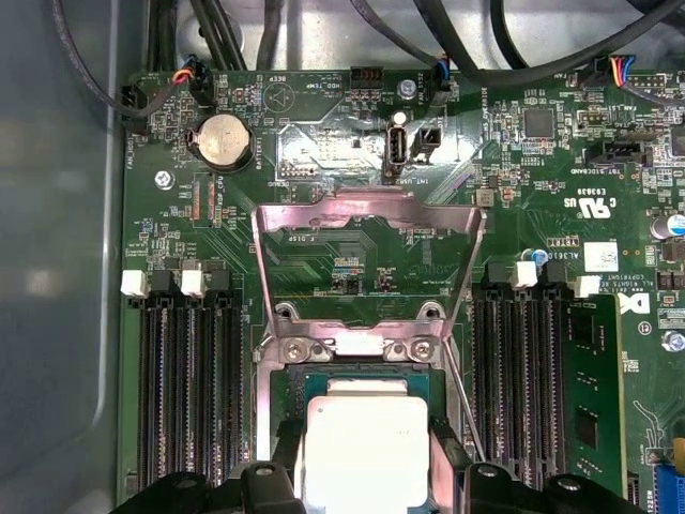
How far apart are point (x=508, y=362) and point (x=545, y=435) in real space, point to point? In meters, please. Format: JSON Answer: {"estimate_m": 0.030}
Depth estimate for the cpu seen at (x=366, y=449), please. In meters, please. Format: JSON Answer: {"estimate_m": 0.145}
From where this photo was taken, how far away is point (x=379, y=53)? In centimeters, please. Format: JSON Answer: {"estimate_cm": 18.1}
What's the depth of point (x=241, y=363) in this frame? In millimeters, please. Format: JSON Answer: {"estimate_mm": 158}
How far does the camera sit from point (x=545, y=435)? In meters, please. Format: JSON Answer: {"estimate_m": 0.155}
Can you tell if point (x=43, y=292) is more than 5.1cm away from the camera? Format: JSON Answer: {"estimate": true}
